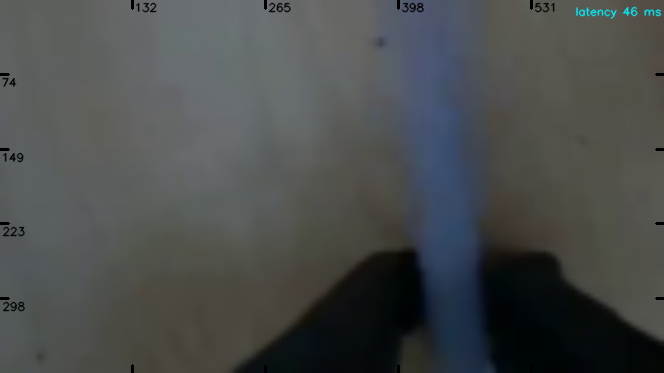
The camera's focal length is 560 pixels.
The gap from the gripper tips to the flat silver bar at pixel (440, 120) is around 0.035 m.
